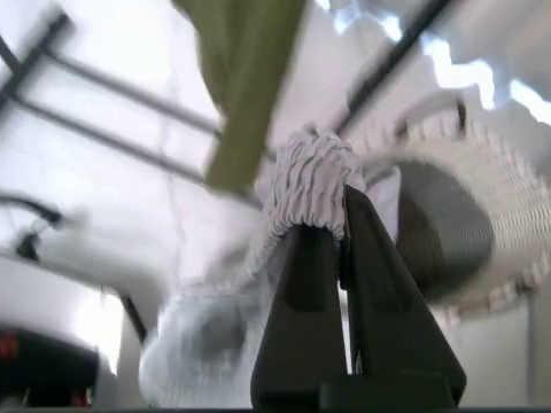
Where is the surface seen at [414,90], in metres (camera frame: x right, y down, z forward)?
(0.475, -0.397, 1.229)

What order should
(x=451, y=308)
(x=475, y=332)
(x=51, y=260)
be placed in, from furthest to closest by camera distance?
(x=475, y=332)
(x=51, y=260)
(x=451, y=308)

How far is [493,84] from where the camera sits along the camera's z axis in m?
1.306

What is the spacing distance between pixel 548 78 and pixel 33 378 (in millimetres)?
1653

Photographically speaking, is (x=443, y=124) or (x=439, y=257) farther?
(x=439, y=257)

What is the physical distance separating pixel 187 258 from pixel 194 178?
0.679 ft

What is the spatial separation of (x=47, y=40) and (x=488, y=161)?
1078 mm

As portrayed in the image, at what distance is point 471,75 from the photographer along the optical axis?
1.299 meters

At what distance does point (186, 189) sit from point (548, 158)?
1266 mm

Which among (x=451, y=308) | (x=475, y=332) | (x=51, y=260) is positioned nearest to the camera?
(x=451, y=308)

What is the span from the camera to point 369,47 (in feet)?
4.020

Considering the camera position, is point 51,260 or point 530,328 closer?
point 51,260

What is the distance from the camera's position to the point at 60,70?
0.972 metres

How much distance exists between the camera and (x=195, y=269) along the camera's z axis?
91.9 centimetres

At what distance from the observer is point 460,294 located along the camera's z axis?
690mm

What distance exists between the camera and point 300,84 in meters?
1.130

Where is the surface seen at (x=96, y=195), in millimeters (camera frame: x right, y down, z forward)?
(-423, -26, 912)

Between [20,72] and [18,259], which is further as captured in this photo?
[20,72]

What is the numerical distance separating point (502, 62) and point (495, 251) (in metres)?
0.839

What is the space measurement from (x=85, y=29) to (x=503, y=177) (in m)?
1.093

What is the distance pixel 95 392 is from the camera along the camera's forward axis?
0.586 m

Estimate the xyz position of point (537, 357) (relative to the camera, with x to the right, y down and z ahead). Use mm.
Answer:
(766, 442, 1020)

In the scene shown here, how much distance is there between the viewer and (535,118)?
1.335m
